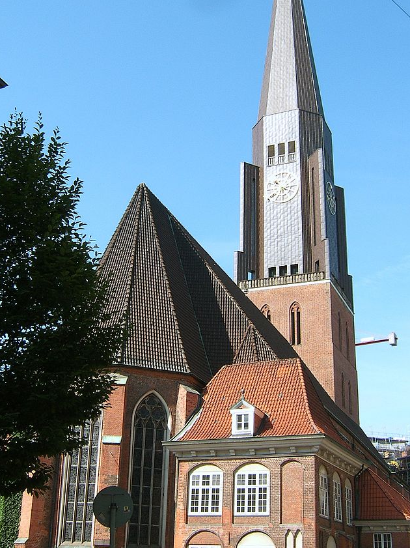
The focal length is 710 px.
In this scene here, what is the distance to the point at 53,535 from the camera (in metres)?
24.6

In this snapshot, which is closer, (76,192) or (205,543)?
(76,192)

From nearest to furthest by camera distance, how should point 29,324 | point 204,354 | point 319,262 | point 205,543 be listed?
point 29,324 < point 205,543 < point 204,354 < point 319,262

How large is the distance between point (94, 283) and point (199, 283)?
68.0 ft

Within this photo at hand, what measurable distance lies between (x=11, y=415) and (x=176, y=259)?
893 inches

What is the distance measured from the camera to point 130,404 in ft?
83.4

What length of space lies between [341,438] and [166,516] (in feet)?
24.4

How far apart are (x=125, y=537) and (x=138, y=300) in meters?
8.69

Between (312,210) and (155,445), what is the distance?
29.9 m

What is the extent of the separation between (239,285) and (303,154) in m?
10.9

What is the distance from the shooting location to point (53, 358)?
11836 mm

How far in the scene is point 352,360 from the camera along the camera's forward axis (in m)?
55.7

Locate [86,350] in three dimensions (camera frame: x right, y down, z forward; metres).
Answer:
(-2.06, 1.32, 12.35)

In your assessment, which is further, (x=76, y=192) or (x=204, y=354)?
(x=204, y=354)

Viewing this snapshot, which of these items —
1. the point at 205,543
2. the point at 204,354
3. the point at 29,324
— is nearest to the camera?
the point at 29,324

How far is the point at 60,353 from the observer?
11869mm

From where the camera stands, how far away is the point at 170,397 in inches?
1038

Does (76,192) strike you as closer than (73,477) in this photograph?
Yes

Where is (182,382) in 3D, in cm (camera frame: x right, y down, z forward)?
(-84, 406, 2683)

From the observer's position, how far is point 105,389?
41.7 ft

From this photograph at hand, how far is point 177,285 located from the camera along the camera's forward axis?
31.1 m

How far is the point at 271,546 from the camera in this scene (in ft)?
74.7

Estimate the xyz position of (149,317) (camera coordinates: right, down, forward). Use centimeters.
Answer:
(-216, 166, 2769)
